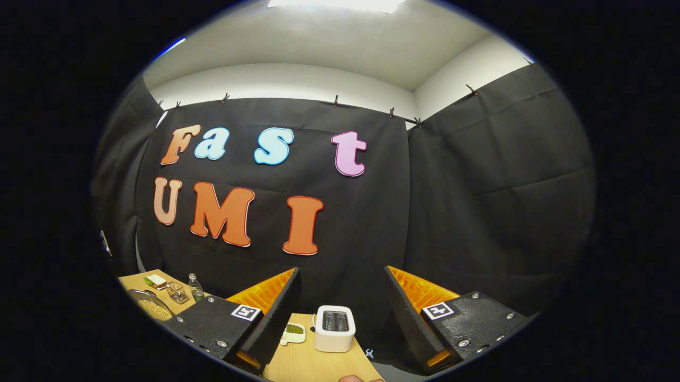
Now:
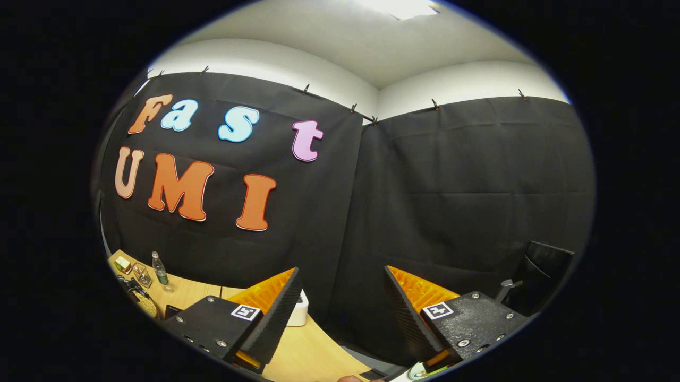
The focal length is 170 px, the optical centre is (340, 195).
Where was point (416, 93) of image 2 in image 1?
[450, 85]
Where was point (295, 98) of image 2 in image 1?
[327, 112]
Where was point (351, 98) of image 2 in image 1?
[387, 104]
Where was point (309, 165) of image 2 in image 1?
[357, 180]
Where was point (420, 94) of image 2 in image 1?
[454, 85]
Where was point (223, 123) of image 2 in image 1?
[257, 147]
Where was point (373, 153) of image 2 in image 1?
[425, 157]
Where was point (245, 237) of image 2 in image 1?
[294, 262]
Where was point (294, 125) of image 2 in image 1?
[333, 139]
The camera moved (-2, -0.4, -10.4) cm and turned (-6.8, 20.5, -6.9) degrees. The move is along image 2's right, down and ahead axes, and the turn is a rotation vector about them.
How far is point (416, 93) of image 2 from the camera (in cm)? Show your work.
Same point in image 1: (450, 85)
Lens distortion: too large to triangulate
Depth: about 140.6 cm
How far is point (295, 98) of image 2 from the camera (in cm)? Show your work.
Same point in image 1: (327, 112)
Lens distortion: too large to triangulate
Depth: about 78.9 cm
